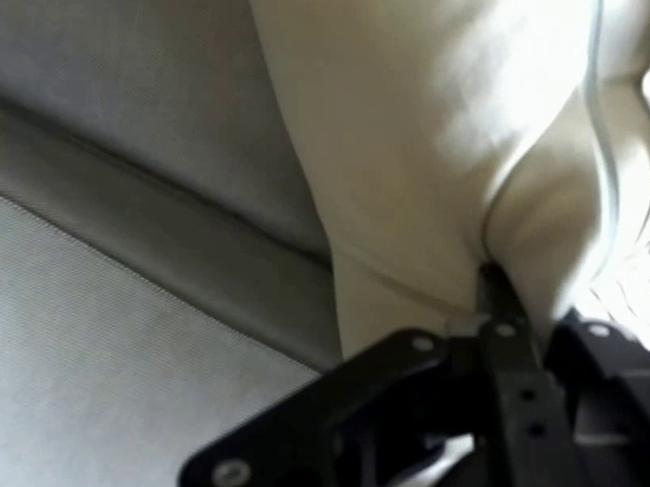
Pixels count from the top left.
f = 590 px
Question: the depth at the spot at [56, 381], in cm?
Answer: Roughly 34.6 centimeters.

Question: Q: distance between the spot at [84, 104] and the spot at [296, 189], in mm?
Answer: I get 142 millimeters.

